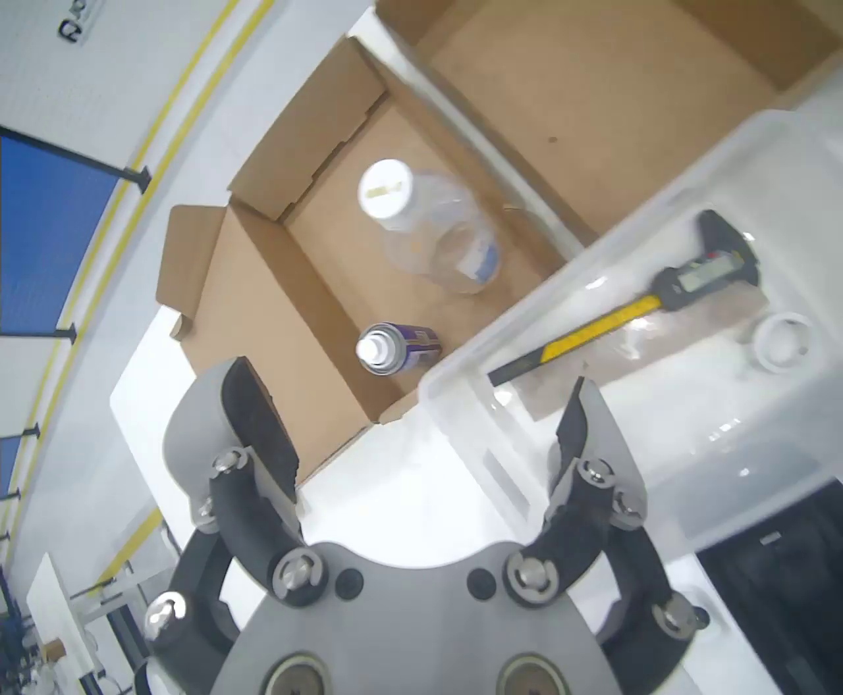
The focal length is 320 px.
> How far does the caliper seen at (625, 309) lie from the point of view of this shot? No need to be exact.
26 cm.
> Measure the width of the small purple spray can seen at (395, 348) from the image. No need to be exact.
4 cm.
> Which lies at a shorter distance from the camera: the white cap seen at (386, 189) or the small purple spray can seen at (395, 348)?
The white cap.
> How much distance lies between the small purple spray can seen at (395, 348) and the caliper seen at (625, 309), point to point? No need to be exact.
20 cm.
